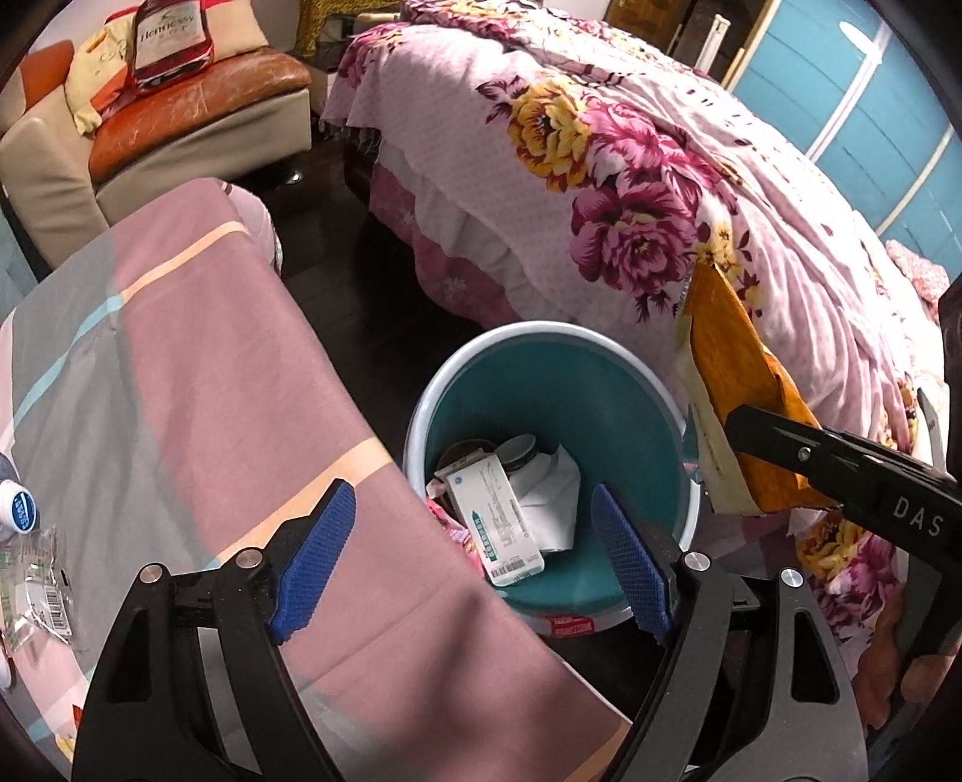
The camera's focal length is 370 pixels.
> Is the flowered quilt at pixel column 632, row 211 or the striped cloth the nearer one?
striped cloth
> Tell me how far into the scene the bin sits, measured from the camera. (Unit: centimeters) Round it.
23
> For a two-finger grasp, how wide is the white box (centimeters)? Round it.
6
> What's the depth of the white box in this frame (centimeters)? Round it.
36
